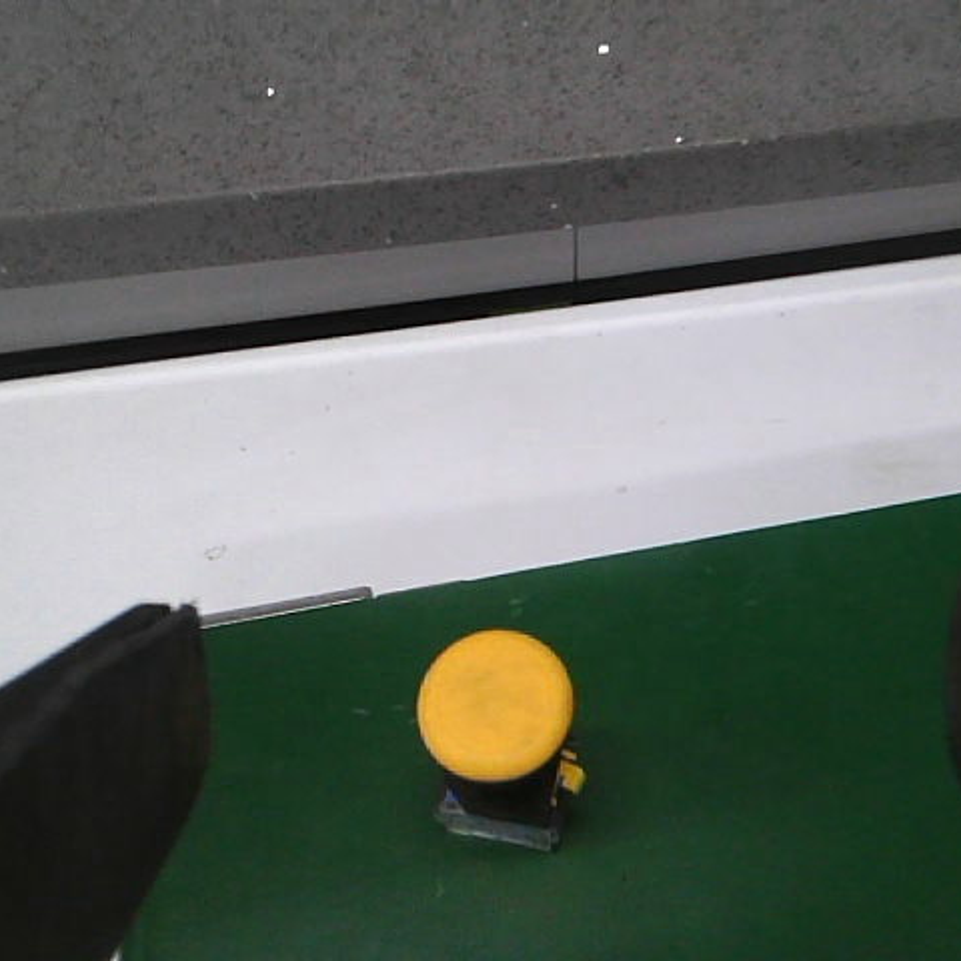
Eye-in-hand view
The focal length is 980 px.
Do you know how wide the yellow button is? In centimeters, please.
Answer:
Probably around 3.7 centimetres.
